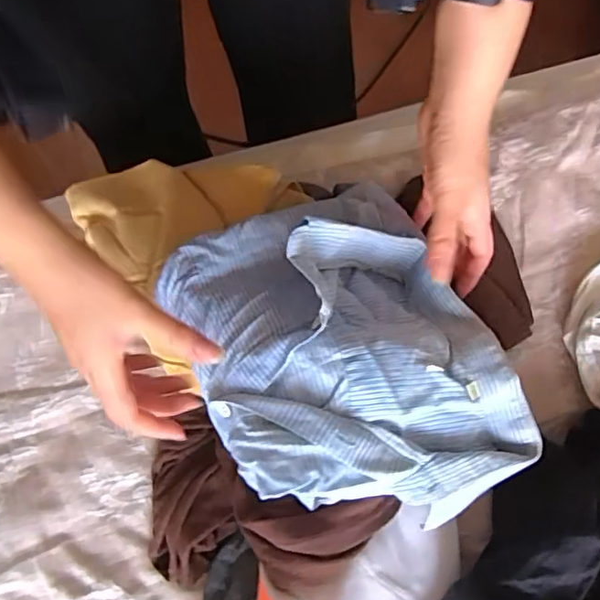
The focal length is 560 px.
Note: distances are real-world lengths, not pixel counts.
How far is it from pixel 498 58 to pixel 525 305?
0.683 feet

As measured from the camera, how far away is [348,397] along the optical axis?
1.127 ft

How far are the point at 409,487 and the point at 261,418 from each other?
0.106 metres

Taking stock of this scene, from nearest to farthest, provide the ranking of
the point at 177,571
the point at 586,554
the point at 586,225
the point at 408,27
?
the point at 586,554 → the point at 177,571 → the point at 586,225 → the point at 408,27

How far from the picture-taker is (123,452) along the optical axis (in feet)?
1.513

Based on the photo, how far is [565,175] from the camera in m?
0.512

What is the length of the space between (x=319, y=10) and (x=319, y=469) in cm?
45.0

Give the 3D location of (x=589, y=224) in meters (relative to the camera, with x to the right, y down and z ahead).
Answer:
(0.265, -0.067, 0.500)

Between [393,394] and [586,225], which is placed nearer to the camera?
[393,394]

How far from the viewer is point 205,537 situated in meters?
0.408

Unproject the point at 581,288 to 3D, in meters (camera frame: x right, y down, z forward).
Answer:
(0.247, -0.009, 0.474)

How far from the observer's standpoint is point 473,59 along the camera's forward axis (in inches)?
14.11

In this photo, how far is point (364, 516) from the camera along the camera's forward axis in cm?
37.5

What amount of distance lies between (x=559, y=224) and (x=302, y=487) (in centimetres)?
34.3

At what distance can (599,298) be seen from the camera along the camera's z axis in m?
0.458

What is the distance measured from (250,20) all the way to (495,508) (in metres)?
0.528

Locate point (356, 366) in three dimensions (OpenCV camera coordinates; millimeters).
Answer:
(36, 43, 348)

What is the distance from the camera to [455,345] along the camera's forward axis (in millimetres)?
388

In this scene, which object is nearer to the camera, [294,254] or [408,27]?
[294,254]

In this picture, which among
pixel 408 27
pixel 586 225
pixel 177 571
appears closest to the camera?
pixel 177 571

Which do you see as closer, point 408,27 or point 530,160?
point 530,160

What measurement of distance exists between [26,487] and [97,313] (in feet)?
0.719

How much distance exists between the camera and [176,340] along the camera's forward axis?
33.9 centimetres
